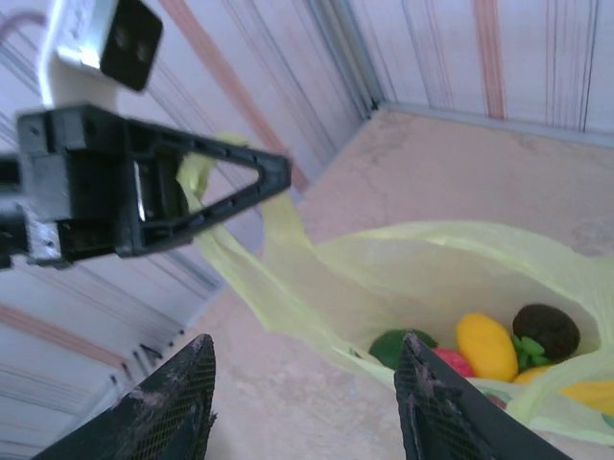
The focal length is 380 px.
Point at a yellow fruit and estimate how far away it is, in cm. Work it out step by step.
Position in the image: (484, 344)
Endpoints: (469, 361), (508, 333)
Span in pixels = √((508 − 469)² + (361 − 333)²) = 48 px
Physical span ≈ 5.2 cm
Depth = focal length × physical span / span in pixels = 380 × 5.2 / 48 = 41.2 cm
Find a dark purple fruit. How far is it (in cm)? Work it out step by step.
Position in the image: (542, 323)
Endpoints: (538, 343), (561, 312)
Span in pixels = √((561 − 538)² + (343 − 312)²) = 39 px
Physical span ≈ 4.1 cm
Depth = focal length × physical span / span in pixels = 380 × 4.1 / 39 = 39.9 cm
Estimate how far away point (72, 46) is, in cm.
16.6
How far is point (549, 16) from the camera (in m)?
0.497
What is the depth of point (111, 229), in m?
0.180
